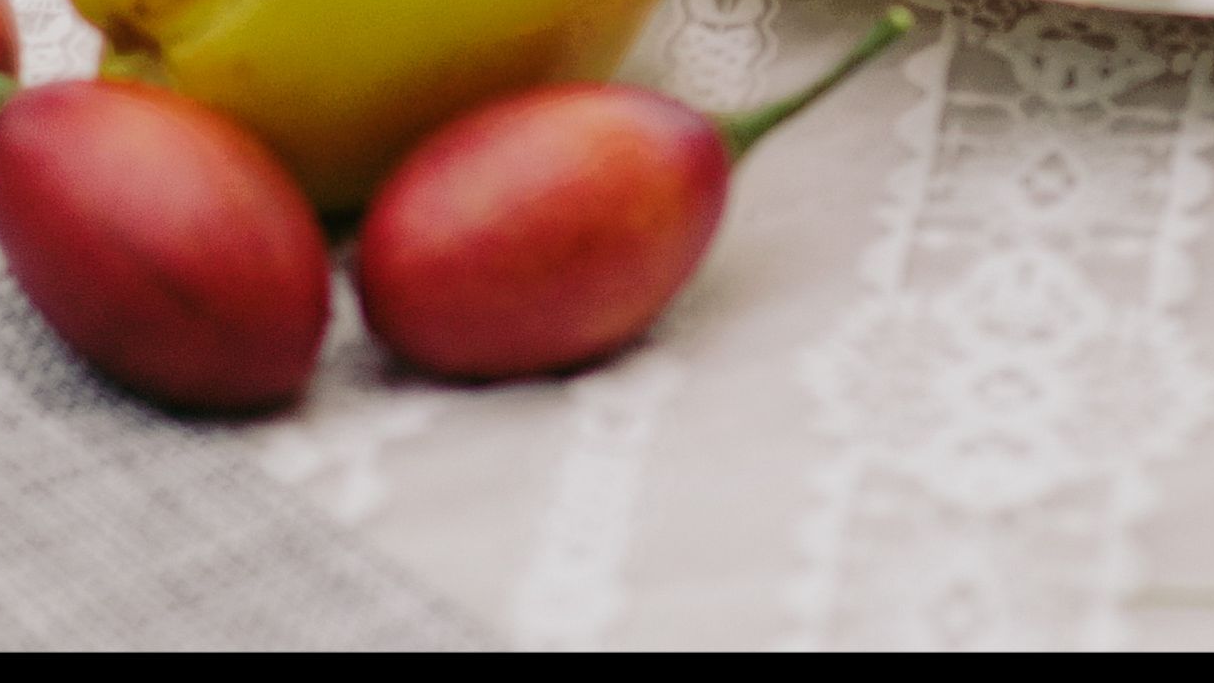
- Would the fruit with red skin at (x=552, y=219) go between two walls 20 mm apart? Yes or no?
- no
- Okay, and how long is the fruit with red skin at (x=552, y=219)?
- 83 mm
